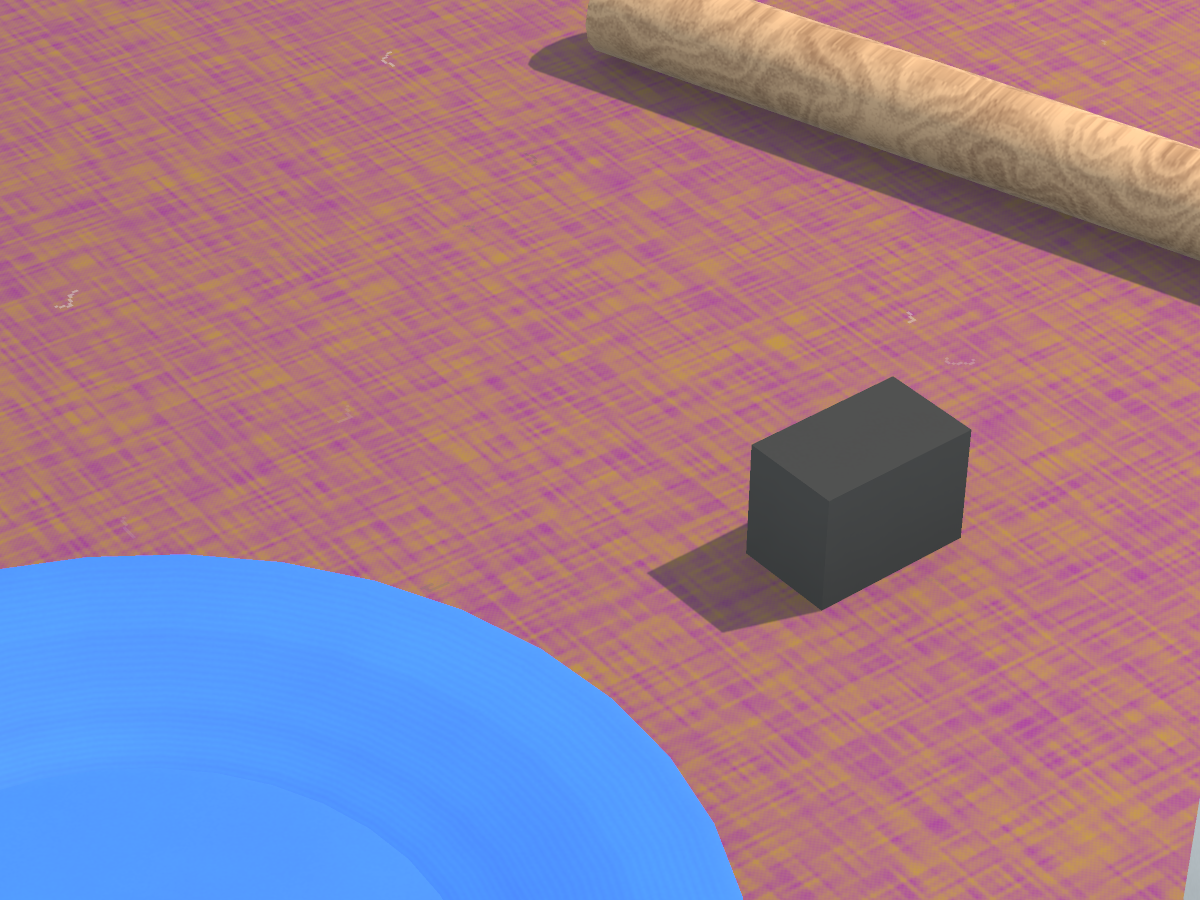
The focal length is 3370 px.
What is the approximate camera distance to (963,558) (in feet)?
2.337

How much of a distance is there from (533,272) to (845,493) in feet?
0.461

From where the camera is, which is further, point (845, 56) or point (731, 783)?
point (845, 56)

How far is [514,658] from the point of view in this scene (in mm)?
658

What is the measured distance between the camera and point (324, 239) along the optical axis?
0.807m

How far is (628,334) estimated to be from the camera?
0.777 metres

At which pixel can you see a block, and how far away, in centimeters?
(857,492), 68.5 centimeters

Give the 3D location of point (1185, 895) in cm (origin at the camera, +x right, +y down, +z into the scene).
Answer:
(10.4, 7.9, 60.1)

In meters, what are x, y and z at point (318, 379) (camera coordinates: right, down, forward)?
(-0.064, -0.016, 0.761)

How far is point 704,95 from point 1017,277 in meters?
0.109

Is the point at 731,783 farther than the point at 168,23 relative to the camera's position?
No

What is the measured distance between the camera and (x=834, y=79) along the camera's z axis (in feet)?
2.722

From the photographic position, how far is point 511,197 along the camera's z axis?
0.822 m

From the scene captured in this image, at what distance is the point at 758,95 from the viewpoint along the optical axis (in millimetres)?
844

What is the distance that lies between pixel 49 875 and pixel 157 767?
0.034 meters

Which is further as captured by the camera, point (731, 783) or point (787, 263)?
point (787, 263)

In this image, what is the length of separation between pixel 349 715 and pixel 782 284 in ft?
0.623

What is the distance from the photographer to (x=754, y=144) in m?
0.843
